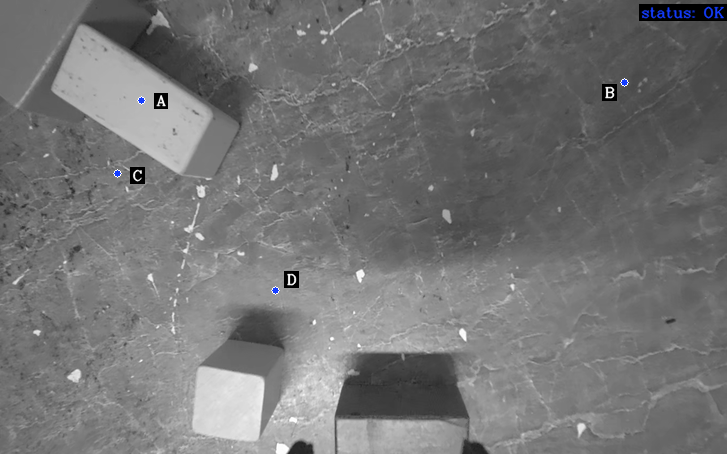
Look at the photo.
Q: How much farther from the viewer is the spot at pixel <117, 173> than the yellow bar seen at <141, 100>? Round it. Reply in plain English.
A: The extra depth of the spot at pixel <117, 173> over the yellow bar seen at <141, 100> is 3 cm.
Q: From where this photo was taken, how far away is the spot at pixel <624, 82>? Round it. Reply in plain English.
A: The camera sees the spot at pixel <624, 82> at a depth of 16 cm.
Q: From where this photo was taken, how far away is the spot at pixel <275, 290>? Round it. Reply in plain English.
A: The spot at pixel <275, 290> has a depth from the camera of 18 cm.
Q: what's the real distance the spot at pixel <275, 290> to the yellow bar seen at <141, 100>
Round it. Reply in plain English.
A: The segment joining the spot at pixel <275, 290> and the yellow bar seen at <141, 100> has a length of 9 cm.
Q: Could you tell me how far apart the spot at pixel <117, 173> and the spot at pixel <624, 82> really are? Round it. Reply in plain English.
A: Going straight from the spot at pixel <117, 173> to the spot at pixel <624, 82> covers 24 cm.
